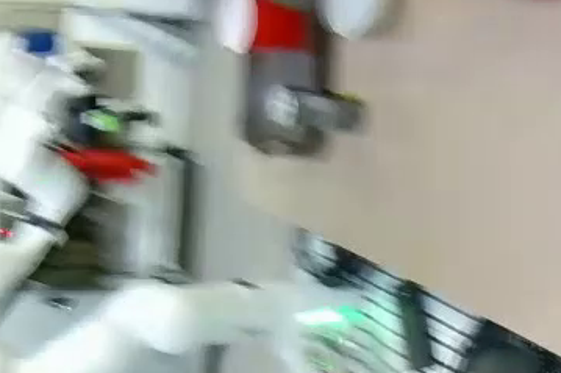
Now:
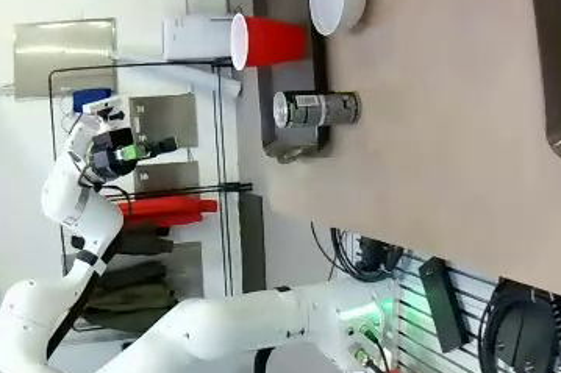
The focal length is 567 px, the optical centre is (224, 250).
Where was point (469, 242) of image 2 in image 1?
[472, 287]
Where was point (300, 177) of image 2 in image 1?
[280, 171]
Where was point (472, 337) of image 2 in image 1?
[439, 365]
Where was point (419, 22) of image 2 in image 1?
[453, 47]
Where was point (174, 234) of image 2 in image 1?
[109, 189]
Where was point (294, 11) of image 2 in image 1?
out of view
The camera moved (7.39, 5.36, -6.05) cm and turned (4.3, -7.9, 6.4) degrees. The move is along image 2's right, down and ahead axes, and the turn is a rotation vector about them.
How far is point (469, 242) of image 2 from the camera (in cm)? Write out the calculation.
In image 1: (472, 287)
Lens distortion: too large to triangulate
Estimated depth ≈ 56.7 cm
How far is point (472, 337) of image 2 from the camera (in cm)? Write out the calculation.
In image 1: (439, 365)
Lens distortion: too large to triangulate
Estimated depth ≈ 79.9 cm
